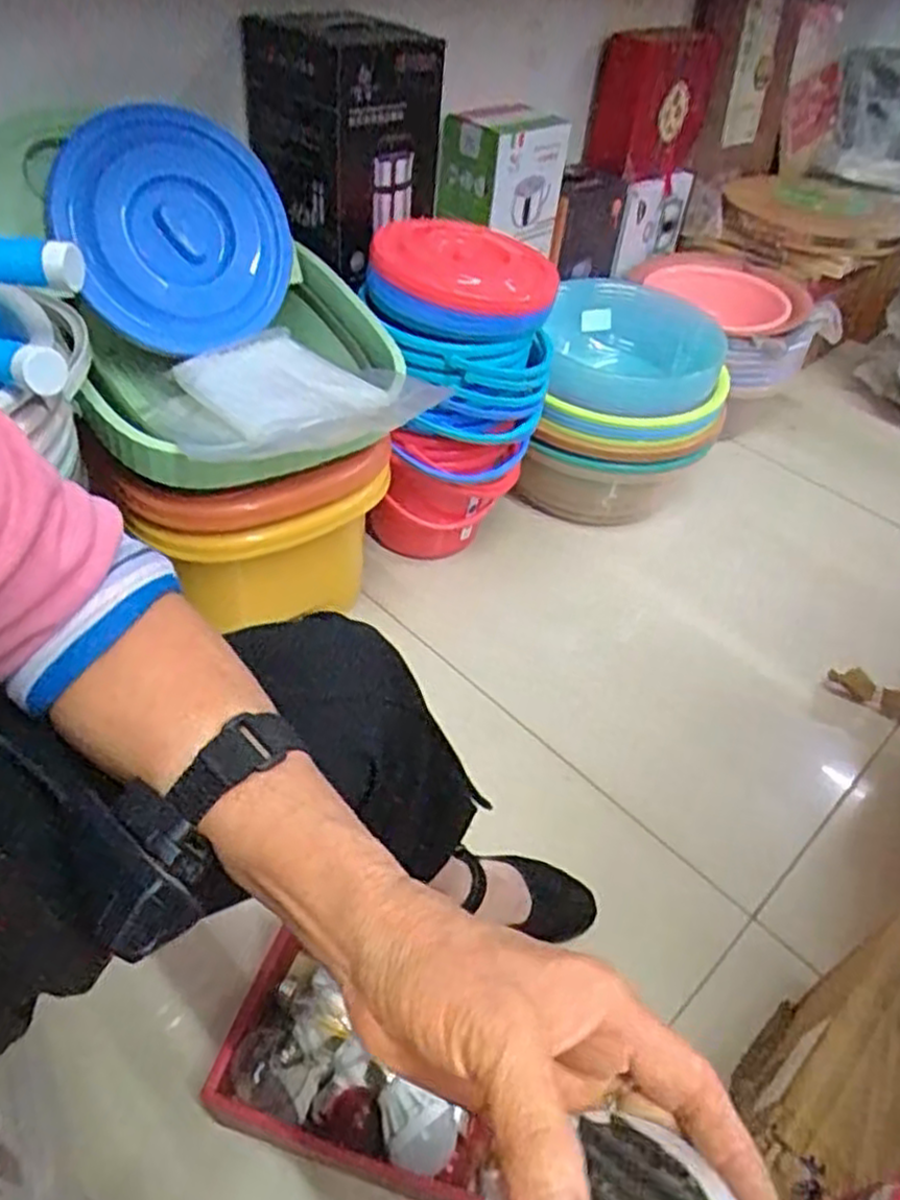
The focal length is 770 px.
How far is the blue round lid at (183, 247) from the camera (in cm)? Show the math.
Opposite edges: (165, 104), (165, 357)
Actual span ≈ 27.7 cm
Span in pixels = 357 − 104 = 253 px
Distance = focal length × actual span / span in pixels = 770 × 27.7 / 253 = 84.3 cm
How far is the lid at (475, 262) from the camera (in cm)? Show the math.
Opposite edges: (370, 243), (556, 294)
Actual span ≈ 23.4 cm
Span in pixels = √((556 − 370)² + (294 − 243)²) = 193 px
Distance = focal length × actual span / span in pixels = 770 × 23.4 / 193 = 93.4 cm
